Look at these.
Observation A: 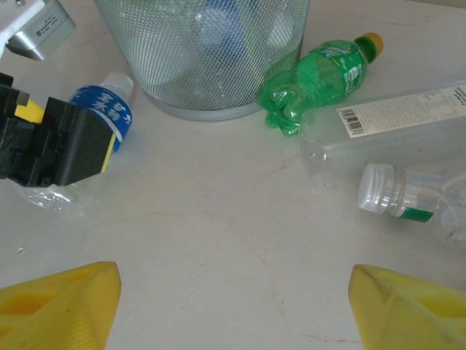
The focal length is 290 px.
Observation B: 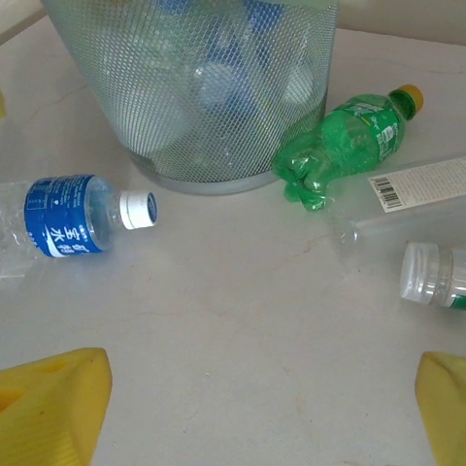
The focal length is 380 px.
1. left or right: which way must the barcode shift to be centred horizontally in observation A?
left
